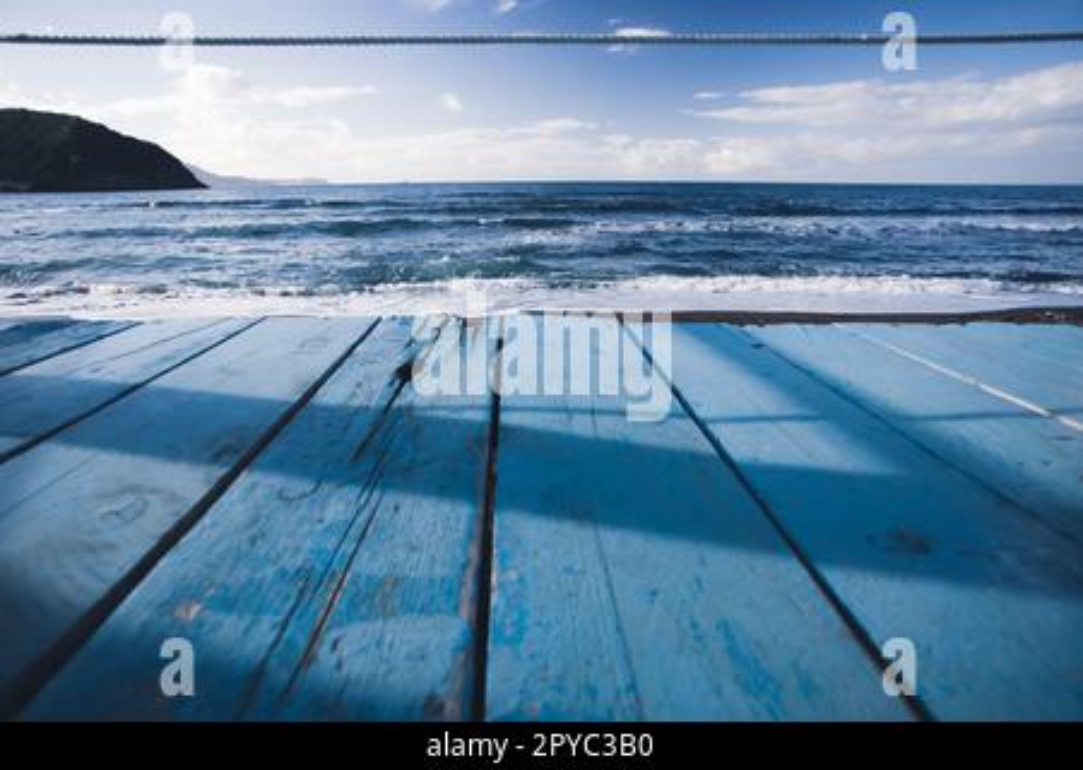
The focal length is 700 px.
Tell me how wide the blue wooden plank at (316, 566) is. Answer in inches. 8 inches.
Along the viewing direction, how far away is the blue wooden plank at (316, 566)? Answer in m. 0.44 meters.
